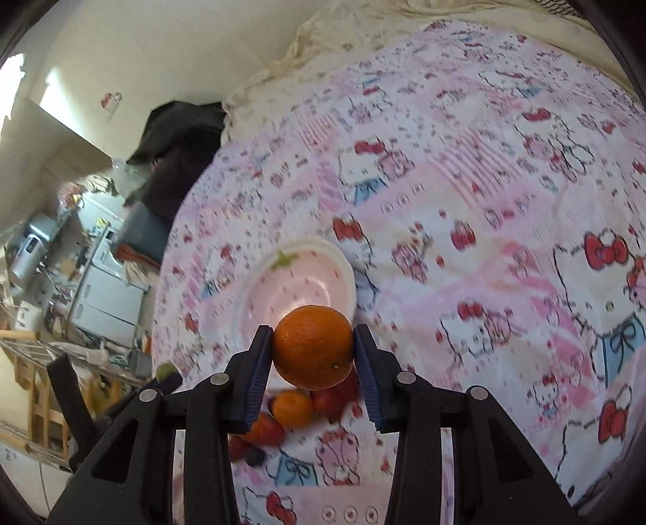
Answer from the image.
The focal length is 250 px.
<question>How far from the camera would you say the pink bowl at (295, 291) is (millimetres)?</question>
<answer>around 337mm</answer>
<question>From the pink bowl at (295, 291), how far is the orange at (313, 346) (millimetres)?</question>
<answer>around 239mm</answer>
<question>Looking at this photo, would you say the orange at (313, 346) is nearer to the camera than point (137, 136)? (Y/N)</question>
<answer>Y</answer>
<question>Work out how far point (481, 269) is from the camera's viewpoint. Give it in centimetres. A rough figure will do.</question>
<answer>around 19cm</answer>
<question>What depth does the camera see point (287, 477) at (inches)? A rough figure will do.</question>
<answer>around 7in</answer>
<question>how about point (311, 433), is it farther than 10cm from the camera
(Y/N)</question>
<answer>Y</answer>
